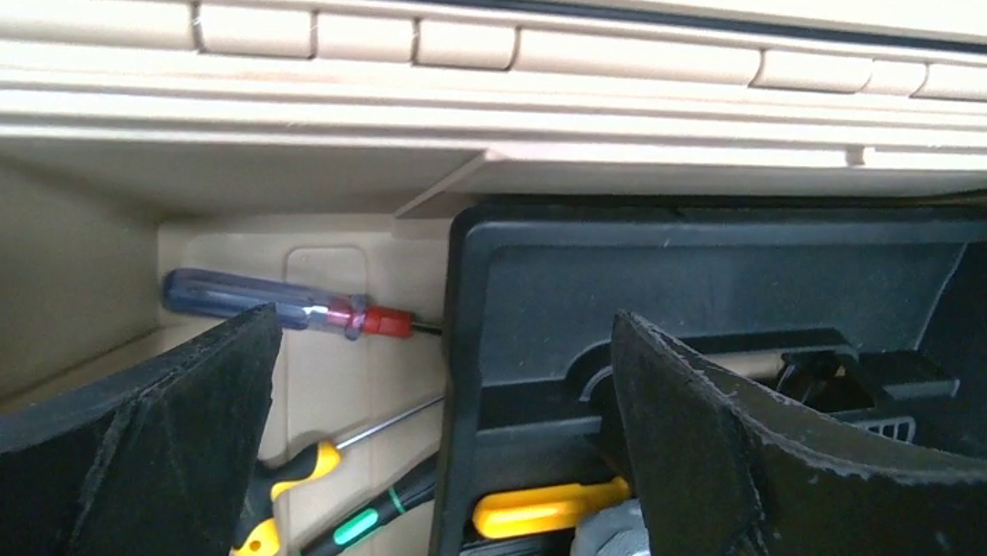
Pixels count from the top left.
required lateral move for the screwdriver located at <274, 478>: left
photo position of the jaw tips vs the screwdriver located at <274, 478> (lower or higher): higher
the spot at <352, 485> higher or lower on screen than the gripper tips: lower
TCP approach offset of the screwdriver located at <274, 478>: 0.011 meters
